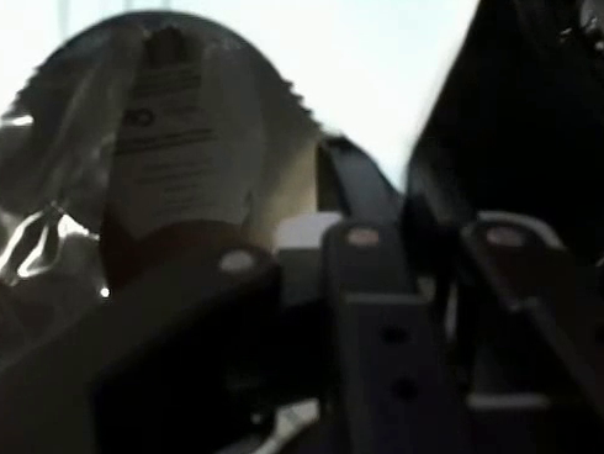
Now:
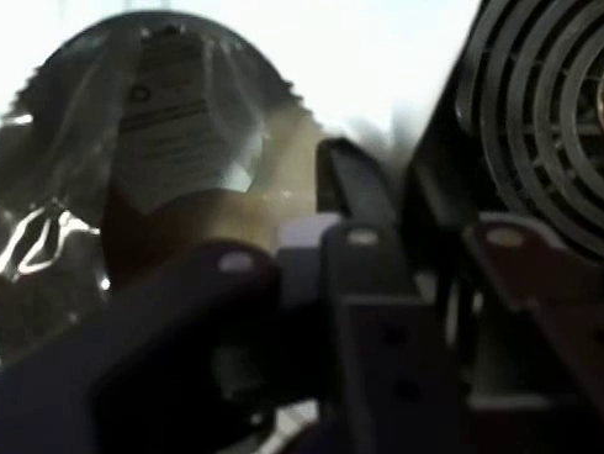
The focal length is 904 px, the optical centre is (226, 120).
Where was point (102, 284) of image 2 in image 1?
moved
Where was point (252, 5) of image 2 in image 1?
moved
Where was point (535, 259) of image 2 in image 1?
on the gripper
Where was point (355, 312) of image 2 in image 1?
on the gripper
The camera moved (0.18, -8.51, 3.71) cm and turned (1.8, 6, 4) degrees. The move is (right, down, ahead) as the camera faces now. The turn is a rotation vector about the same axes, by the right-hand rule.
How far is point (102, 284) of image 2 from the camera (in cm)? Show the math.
Same point in image 1: it moved, so can't triangulate
Depth by eye ≈ 17.6 cm
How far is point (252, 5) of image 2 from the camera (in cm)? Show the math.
Same point in image 1: it moved, so can't triangulate
Depth by eye ≈ 16.1 cm
